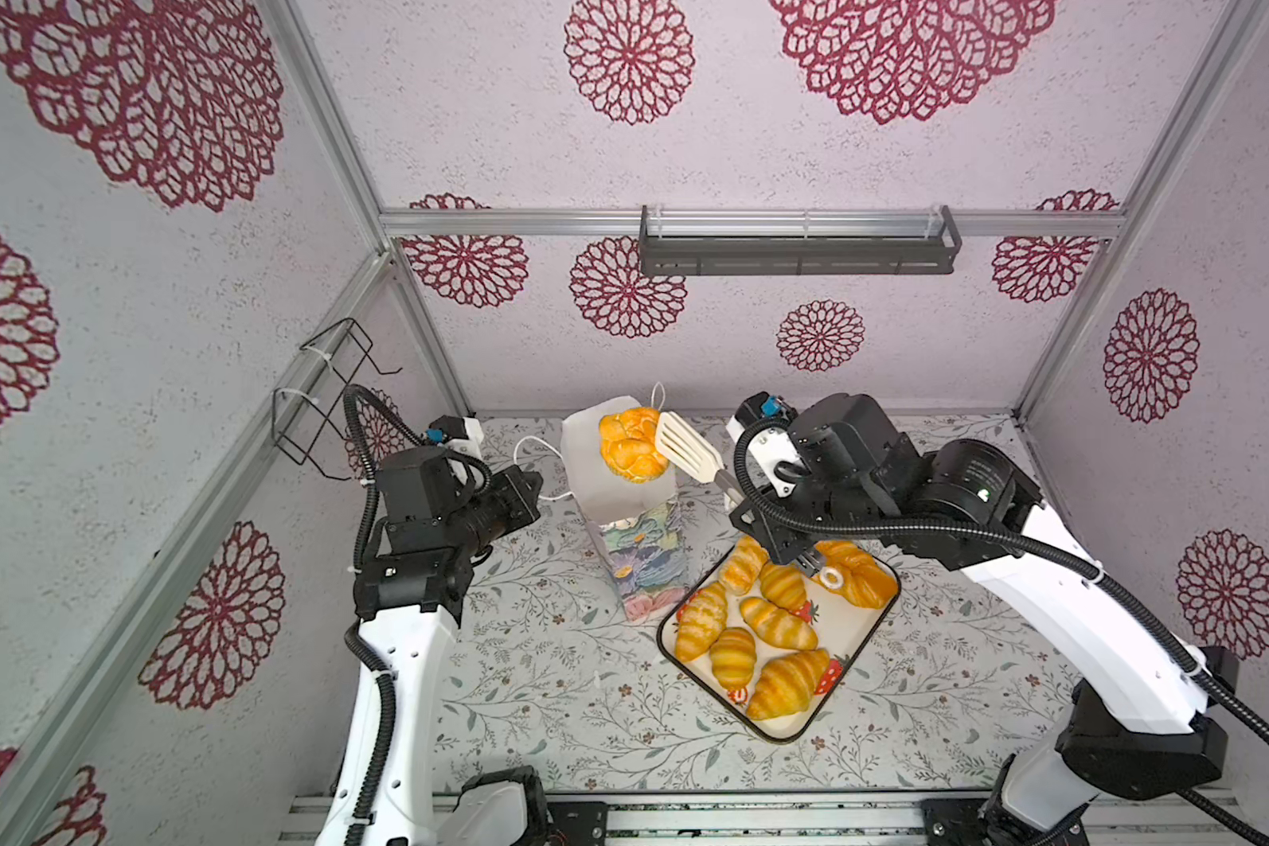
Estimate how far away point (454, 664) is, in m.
0.903
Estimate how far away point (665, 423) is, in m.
0.640
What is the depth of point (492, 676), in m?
0.894
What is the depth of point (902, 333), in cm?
114.5
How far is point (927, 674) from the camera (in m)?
0.895
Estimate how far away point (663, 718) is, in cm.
85.6
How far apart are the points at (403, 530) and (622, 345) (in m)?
0.690
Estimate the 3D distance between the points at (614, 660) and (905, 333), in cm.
79.9
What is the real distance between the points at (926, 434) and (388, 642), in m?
1.034
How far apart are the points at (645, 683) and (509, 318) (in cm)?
69.7
